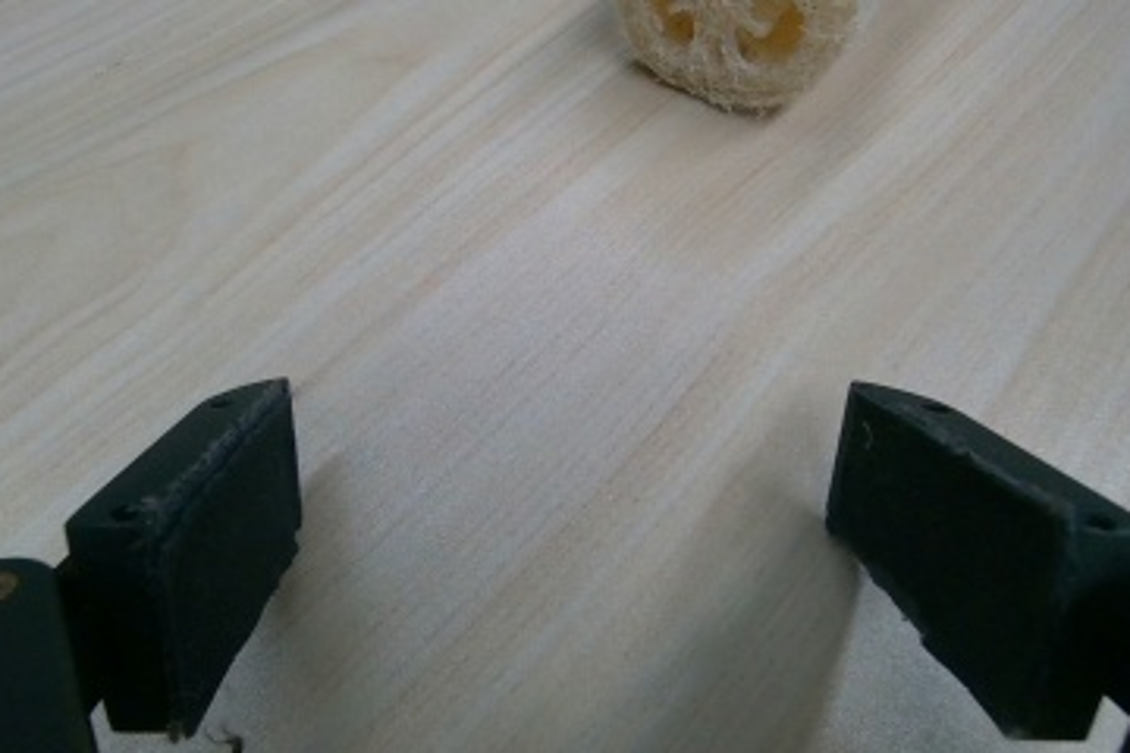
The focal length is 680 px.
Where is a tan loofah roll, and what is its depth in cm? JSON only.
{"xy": [742, 51], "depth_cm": 13.0}
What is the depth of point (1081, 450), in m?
0.108
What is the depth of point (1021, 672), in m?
0.064
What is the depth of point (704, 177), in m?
0.135
